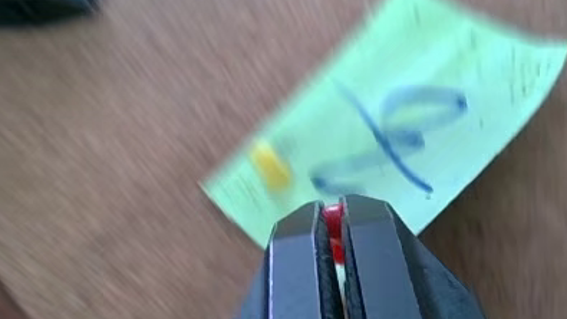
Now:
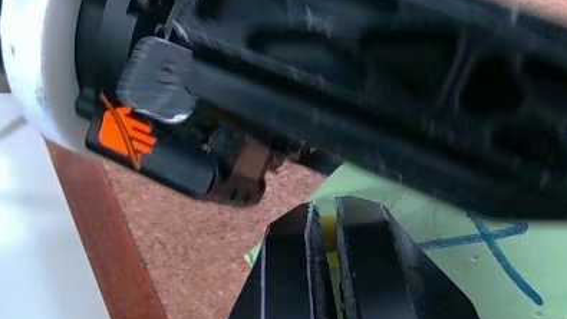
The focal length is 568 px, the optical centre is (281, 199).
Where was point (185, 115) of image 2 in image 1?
out of view
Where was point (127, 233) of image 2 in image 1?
out of view
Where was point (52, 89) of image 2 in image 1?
out of view
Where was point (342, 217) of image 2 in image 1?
on the gripper
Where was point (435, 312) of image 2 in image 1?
on the gripper
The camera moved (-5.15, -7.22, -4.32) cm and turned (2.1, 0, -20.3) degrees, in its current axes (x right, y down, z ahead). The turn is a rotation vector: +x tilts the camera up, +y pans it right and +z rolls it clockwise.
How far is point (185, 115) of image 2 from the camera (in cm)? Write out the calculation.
In image 1: out of view, so can't triangulate
Estimated depth ≈ 8.9 cm
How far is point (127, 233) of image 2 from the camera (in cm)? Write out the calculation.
In image 1: out of view, so can't triangulate
Estimated depth ≈ 21.9 cm
